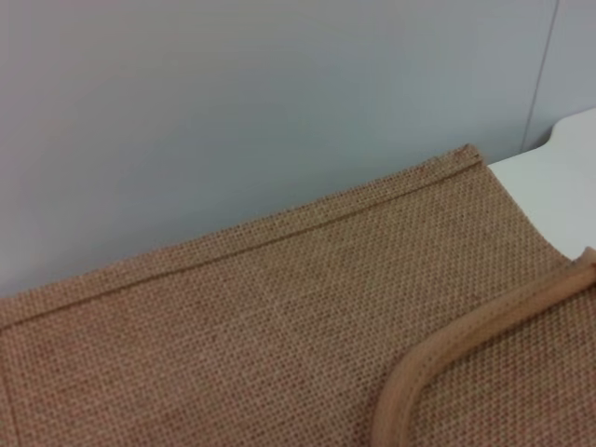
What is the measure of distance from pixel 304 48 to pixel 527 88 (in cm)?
18.9

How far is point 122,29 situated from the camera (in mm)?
258

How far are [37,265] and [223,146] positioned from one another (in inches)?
4.56

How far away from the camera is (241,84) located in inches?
11.77

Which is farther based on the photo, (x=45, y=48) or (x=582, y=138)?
(x=582, y=138)

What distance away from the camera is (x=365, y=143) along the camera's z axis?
362mm

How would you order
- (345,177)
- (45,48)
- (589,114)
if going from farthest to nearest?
1. (589,114)
2. (345,177)
3. (45,48)

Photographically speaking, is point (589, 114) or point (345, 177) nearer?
point (345, 177)

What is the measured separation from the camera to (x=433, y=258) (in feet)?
1.00

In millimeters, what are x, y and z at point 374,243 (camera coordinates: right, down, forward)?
(45, 10, 307)

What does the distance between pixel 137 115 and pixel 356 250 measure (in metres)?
0.13

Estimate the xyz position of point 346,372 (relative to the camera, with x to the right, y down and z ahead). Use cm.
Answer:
(2.5, 6.6, 25.8)

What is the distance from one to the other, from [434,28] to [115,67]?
0.19 metres

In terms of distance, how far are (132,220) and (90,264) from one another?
0.03m

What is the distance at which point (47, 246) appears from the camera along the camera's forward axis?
29.5 centimetres

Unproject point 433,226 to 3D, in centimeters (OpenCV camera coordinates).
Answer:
(7.9, 0.0, 31.8)

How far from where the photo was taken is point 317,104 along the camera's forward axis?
0.33m

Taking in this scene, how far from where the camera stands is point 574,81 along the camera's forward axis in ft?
1.40

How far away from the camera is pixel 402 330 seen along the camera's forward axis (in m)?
0.27

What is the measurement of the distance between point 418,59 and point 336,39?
6.3cm

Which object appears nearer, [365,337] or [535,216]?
[365,337]

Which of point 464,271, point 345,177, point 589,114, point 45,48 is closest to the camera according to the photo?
point 45,48

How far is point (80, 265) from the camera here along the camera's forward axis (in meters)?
0.31
